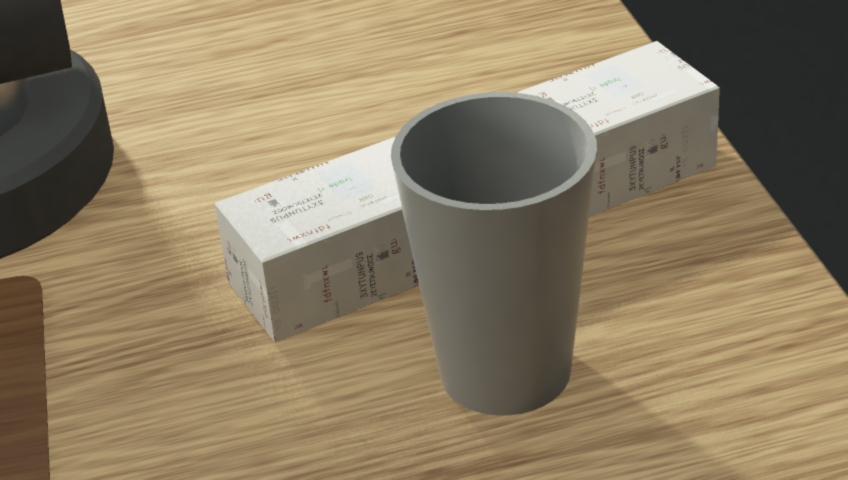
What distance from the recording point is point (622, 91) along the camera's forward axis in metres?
0.684

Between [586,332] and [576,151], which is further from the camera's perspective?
[586,332]

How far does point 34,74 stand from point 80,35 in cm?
14.3

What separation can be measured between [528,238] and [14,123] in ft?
0.826

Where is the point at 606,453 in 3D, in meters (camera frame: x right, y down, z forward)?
(0.060, 0.070, 0.583)

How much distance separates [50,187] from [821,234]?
123.9 centimetres

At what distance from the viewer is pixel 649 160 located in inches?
26.95

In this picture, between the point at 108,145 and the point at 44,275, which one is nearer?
the point at 44,275

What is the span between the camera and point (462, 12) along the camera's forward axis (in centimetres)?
81.5

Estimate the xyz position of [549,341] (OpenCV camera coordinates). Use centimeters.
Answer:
(4.1, 3.3, 58.3)

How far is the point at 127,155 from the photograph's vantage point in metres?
0.741

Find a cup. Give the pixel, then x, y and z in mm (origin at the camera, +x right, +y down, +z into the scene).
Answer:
(502, 252), at (24, 4, 548)

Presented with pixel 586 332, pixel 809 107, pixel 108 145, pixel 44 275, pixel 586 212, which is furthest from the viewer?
pixel 809 107

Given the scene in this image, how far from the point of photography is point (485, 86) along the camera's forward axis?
2.507 feet

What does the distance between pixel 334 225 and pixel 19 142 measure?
0.474 feet

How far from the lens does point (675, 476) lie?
57.3 centimetres

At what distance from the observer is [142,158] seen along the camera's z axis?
0.738 metres

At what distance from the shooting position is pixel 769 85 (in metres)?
2.020
